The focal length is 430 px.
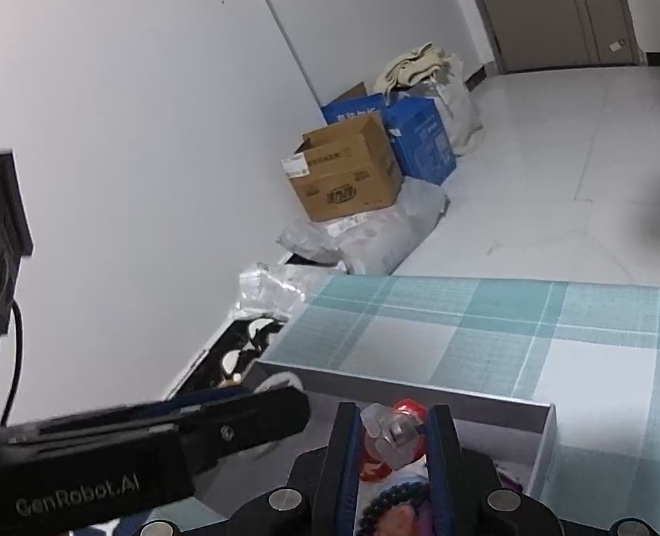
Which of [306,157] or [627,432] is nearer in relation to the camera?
[627,432]

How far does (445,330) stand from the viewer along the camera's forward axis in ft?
0.97

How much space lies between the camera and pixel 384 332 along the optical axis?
322 mm

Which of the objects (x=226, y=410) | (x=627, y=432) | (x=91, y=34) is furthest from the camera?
(x=91, y=34)

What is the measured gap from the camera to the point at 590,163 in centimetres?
111.7

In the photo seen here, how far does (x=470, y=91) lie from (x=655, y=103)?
3.408ft

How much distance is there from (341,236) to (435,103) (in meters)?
0.61

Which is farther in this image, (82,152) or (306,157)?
(306,157)

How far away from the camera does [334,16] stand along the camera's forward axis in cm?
135.2

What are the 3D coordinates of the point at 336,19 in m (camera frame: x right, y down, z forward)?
(-0.008, -0.901, 1.358)

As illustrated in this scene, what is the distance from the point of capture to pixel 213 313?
1.11m

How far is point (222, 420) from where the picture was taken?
0.406 feet

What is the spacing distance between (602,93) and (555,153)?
645 millimetres

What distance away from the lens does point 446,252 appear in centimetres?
108.1

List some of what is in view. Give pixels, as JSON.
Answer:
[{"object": "small clear-and-red trinket", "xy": [393, 434]}]

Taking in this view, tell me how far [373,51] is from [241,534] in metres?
1.72

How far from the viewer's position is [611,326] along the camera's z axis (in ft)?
0.74

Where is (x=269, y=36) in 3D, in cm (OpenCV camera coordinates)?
(-20.5, -70.9, 116.2)
